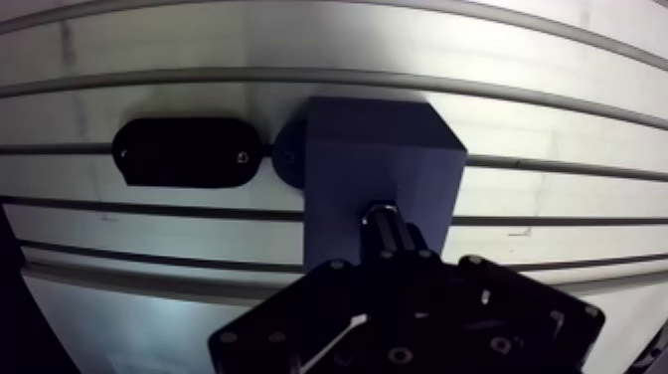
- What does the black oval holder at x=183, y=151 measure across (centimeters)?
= 4.5
